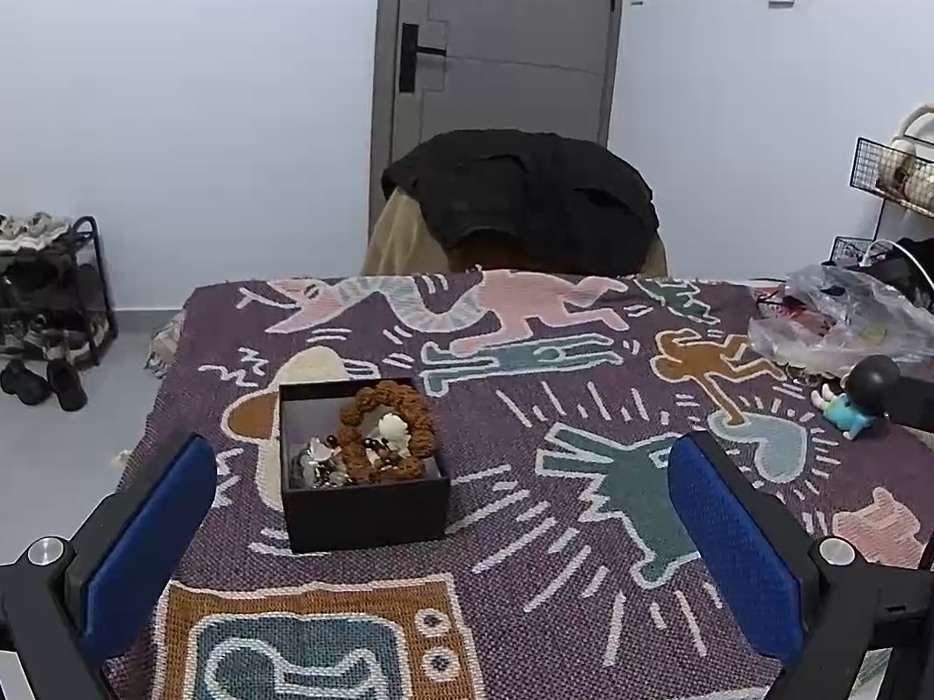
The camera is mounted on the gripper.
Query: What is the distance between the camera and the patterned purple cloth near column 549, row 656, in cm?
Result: ~25.3cm
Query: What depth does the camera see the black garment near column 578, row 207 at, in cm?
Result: ~91.2cm
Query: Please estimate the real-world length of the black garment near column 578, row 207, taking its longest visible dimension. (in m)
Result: ~0.495m
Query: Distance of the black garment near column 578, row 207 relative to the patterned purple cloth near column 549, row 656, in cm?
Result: ~76.2cm
